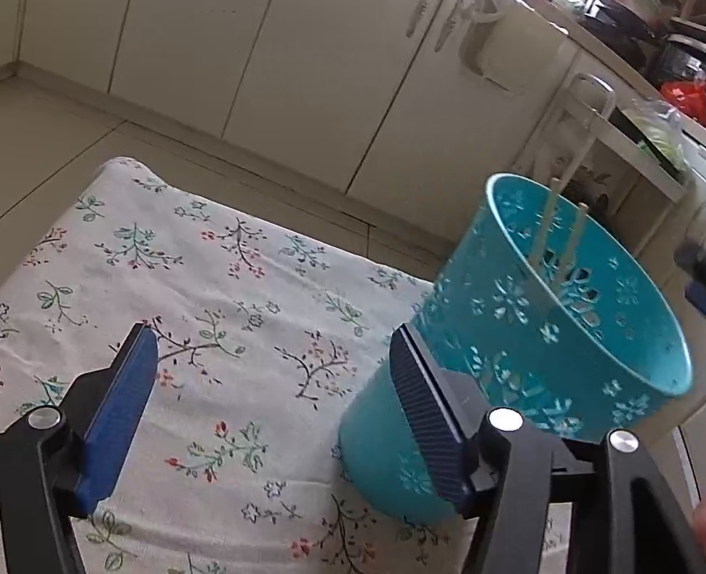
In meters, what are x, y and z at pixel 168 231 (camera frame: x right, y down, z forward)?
(-0.129, -0.037, 0.287)

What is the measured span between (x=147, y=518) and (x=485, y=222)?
0.186 metres

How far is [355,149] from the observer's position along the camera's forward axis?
111.0 cm

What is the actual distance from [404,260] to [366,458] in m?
1.053

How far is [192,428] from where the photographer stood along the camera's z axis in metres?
0.205

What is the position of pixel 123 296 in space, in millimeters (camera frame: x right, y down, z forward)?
(-133, 9, 234)

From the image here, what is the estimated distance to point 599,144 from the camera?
985mm

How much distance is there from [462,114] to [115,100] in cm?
96.2

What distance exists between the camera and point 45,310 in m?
0.197

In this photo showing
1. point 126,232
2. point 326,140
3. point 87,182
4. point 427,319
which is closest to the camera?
point 427,319

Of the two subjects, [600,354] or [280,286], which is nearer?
[600,354]

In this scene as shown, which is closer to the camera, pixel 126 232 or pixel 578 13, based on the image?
pixel 126 232

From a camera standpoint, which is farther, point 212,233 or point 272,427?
point 212,233

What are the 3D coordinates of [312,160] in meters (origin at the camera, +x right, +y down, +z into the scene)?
(-0.104, -0.337, 1.141)

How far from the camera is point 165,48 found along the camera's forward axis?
93.6 cm

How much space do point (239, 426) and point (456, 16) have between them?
0.999m

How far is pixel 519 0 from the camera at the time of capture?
73.1cm

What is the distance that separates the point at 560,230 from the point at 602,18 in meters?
1.500

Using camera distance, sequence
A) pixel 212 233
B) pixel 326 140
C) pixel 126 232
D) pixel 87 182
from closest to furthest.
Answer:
pixel 126 232, pixel 212 233, pixel 87 182, pixel 326 140

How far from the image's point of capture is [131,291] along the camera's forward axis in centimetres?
23.9

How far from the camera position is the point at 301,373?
0.868 feet

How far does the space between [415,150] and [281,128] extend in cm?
35.7

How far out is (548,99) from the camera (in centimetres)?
97.6
